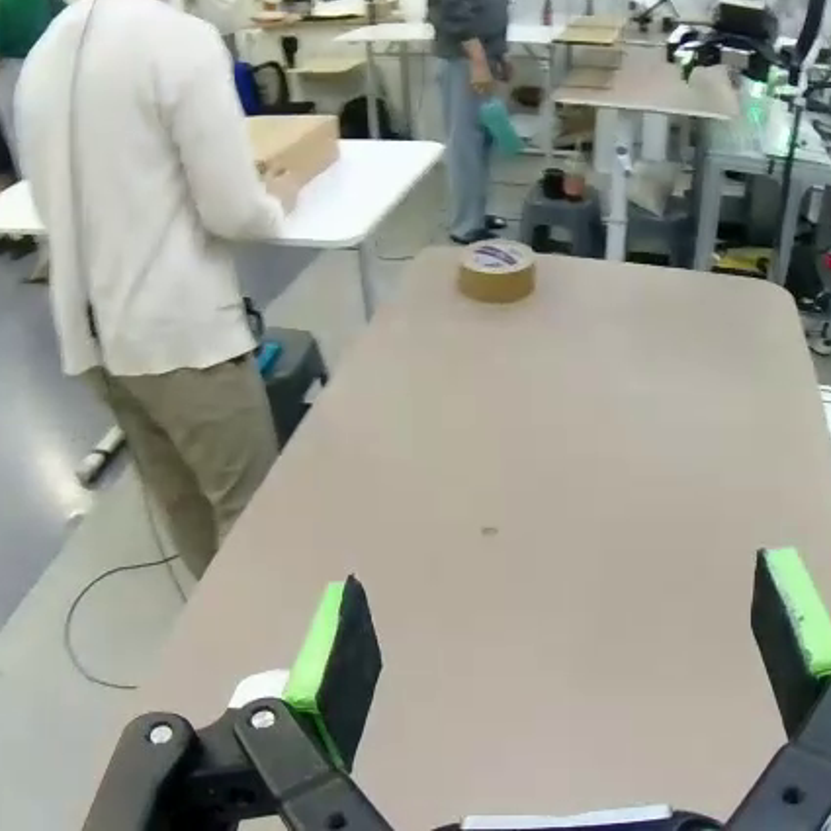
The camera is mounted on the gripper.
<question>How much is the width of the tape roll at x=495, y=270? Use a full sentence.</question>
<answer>The tape roll at x=495, y=270 has a width of 10.7 centimeters.</answer>
